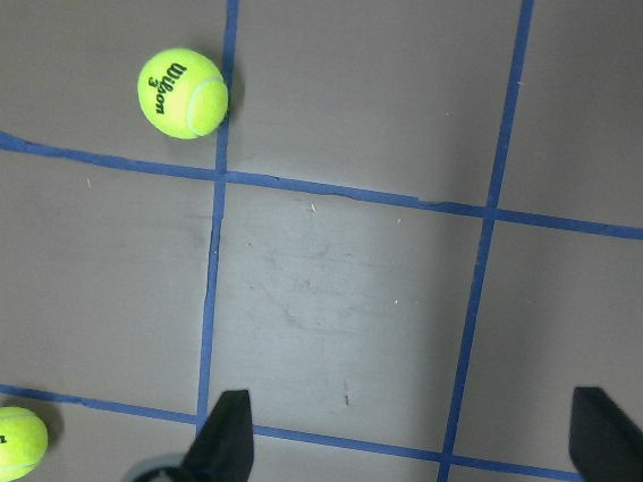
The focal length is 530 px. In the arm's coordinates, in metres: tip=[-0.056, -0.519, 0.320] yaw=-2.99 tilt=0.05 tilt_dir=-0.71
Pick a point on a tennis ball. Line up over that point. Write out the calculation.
Tennis ball: pixel (183, 90)
Spot straight below the gripper: (404, 254)
Error right in the image ≈ -0.163 m
Error up in the image ≈ 0.132 m
Image right, in the arm's axes = (cos(yaw), sin(yaw)) = (cos(-2.99), sin(-2.99)) = (-0.989, -0.151)
Image up, in the arm's axes = (-sin(yaw), cos(yaw)) = (0.151, -0.989)
Move = error right * image right + error up * image up = -0.163 * (-0.989, -0.151) + 0.132 * (0.151, -0.989) = (0.181, -0.106) m
Target = tip + move = (-0.056, -0.519) + (0.181, -0.106) = (0.125, -0.625) m
Length of the move = sqrt(0.181^2 + (-0.106)^2) = 0.210 m
Lined up before the move (within 0.02 m)? 0.210 >= 0.02, so no
